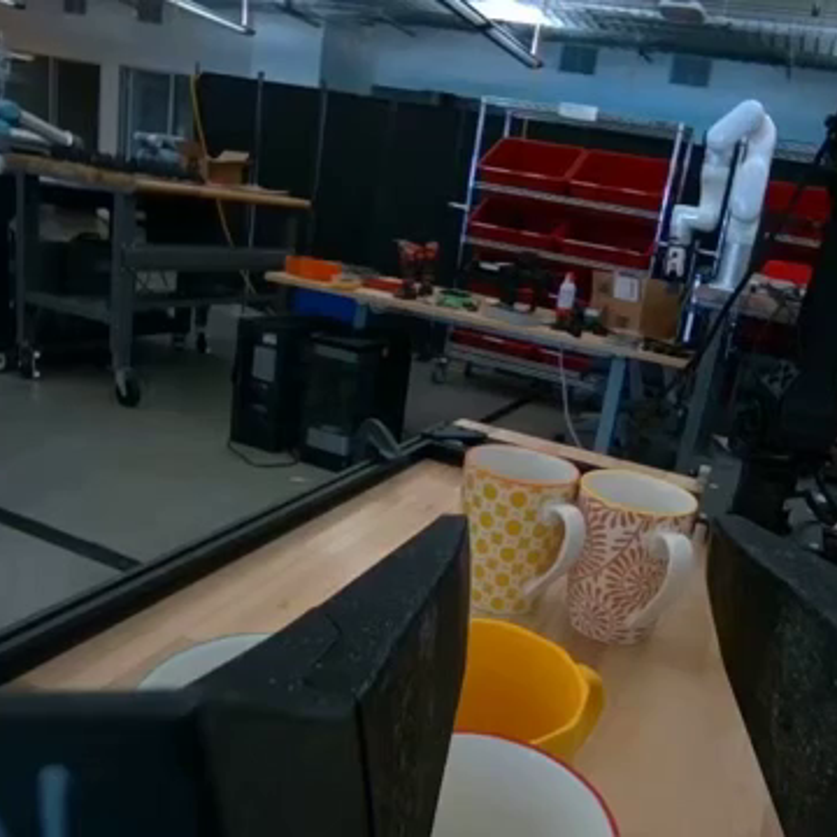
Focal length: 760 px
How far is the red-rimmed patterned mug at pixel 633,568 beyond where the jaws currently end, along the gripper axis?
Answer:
It's 35.7 centimeters.
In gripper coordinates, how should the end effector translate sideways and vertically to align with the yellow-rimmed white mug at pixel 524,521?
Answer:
You'd move 1.8 centimeters left and 18.8 centimeters down.
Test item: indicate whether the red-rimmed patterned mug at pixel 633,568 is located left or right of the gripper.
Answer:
Hmm, right.
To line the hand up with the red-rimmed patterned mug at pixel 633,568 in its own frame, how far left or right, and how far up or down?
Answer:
Go 5.7 centimeters right and 21.3 centimeters down.
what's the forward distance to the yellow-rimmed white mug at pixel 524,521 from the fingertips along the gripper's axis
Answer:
The yellow-rimmed white mug at pixel 524,521: 37.7 centimeters.
